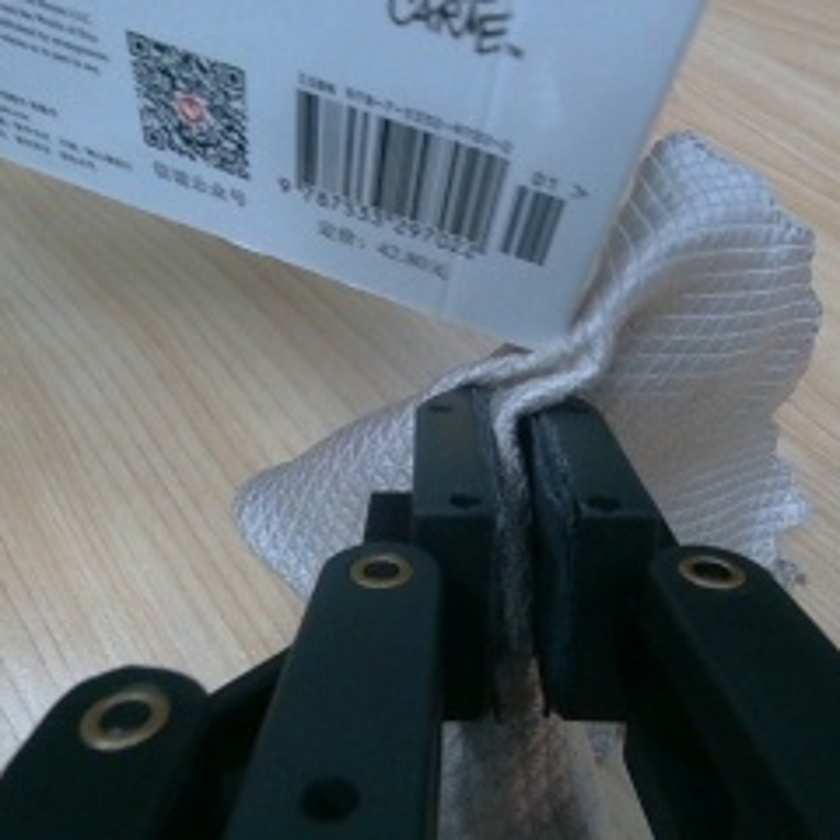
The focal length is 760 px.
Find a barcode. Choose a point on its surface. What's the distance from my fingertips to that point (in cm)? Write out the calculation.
Where the fingertips would meet: at (485, 477), depth ≈ 11.2 cm
Barcode: at (418, 176), depth ≈ 8.7 cm
Ahead = object depth - fingertip depth = 8.7 - 11.2 = -2.5 cm
Right of the fingertips ≈ -1.0 cm
Down from the fingertips ≈ -3.6 cm
Total distance = sqrt(ahead^2 + right^2 + down^2) = sqrt((-2.5)^2 + (-1.0)^2 + (-3.6)^2) = 4.5 cm
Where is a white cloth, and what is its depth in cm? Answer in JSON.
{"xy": [680, 355], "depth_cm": 11.7}
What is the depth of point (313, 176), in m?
0.090
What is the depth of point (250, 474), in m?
0.196
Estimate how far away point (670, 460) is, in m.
0.143
